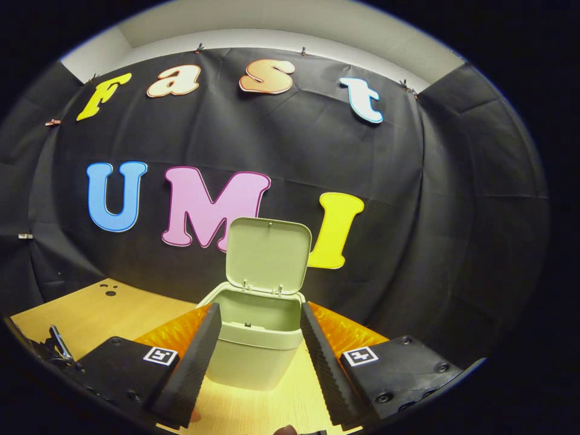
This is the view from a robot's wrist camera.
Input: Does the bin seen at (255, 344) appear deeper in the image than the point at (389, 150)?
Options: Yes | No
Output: No
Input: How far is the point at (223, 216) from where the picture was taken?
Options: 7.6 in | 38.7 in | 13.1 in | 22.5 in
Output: 22.5 in
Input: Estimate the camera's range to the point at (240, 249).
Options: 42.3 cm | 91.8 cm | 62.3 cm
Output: 42.3 cm
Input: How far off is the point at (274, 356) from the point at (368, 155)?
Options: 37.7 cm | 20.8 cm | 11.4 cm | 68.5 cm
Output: 68.5 cm
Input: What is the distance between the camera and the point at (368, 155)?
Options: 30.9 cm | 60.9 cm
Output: 60.9 cm
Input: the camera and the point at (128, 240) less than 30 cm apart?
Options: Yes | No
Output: No
